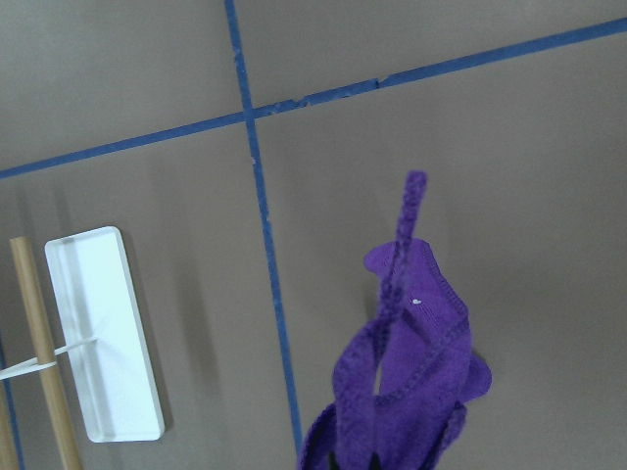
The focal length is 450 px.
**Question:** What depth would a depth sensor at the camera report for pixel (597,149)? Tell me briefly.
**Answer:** Approximately 35.1 centimeters.

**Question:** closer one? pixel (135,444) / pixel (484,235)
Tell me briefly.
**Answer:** Pretty sure it's pixel (484,235).

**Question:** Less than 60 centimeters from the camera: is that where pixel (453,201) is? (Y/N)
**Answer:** Y

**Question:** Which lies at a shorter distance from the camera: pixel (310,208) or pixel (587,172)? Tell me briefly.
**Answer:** Pixel (587,172), it seems.

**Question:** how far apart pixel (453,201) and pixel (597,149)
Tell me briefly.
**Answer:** 11.4 centimeters

